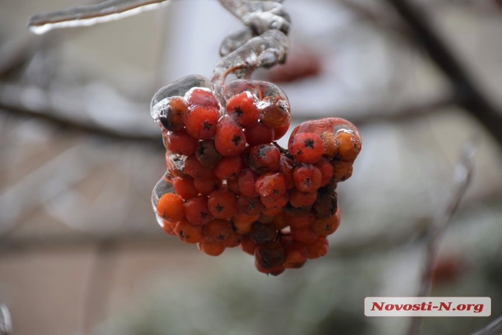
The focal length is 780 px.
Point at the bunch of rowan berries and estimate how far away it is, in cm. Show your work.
Position in the image: (249, 172)
Endpoints: (151, 107), (335, 228)
Span in pixels = sqrt((335 - 151)^2 + (228 - 107)^2) = 220 px
Real span: about 6.5 cm
Distance from the camera = focal length * real span / span in pixels = 780 * 6.5 / 220 = 23.0 cm
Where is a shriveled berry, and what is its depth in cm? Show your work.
Position in the image: (229, 138)
Endpoints: (224, 118), (234, 155)
Span in pixels = sqrt((234 - 224)^2 + (155 - 118)^2) = 38 px
Real span: about 1.1 cm
Distance from the camera = focal length * real span / span in pixels = 780 * 1.1 / 38 = 22.6 cm
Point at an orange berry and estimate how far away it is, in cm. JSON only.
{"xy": [348, 144], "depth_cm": 22.9}
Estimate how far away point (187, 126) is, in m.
0.223
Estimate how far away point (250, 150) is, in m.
0.234
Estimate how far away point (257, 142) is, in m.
0.232
